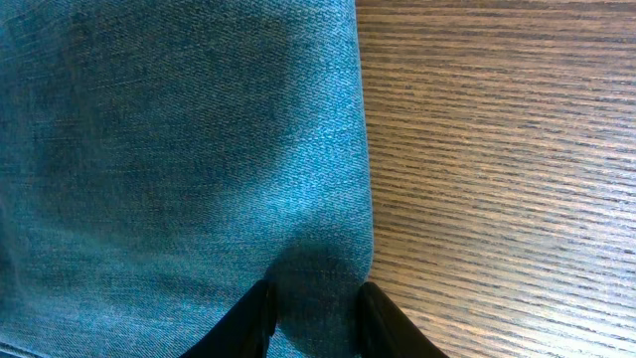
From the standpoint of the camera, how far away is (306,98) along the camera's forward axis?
3.52 inches

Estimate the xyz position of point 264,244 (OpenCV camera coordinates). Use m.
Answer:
(-0.016, 0.021, 0.101)

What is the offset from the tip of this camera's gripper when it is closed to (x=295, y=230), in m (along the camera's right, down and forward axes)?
(-0.006, -0.019, 0.002)

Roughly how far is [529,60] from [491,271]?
5.7 centimetres

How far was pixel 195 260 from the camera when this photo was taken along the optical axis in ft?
0.361

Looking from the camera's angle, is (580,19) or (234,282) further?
(234,282)

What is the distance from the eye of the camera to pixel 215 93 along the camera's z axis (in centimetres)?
9.8

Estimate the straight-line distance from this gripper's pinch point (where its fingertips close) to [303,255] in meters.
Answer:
0.012

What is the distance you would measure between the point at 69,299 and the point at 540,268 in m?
0.171

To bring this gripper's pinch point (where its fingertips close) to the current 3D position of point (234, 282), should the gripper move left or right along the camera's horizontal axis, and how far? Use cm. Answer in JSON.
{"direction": "left", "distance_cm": 2.7}

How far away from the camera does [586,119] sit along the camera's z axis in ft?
0.257

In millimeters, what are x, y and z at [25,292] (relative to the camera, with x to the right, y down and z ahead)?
(-127, 50, 140)

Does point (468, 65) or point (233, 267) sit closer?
point (468, 65)

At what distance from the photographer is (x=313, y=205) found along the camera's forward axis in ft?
0.307

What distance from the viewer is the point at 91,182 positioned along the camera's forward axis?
0.119 m

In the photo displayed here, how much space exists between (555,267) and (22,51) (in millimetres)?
193

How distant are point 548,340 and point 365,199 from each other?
0.211 feet

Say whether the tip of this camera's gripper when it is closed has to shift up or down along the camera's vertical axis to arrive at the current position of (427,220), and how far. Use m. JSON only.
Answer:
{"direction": "up", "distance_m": 0.023}

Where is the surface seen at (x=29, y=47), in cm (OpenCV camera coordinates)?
(-10.6, -4.9, 11.9)

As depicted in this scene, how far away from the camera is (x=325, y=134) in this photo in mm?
90

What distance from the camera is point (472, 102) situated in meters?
0.085

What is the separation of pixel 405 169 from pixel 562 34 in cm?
4.9

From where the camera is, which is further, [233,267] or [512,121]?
[233,267]

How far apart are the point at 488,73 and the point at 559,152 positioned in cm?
2.7

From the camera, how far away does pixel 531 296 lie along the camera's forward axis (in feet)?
0.292
